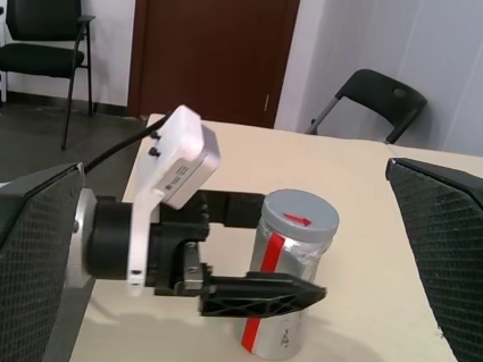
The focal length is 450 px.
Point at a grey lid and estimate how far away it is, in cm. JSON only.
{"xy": [315, 227], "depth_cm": 28.9}
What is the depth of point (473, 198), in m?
0.073
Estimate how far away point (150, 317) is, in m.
0.337
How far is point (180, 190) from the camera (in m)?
0.259
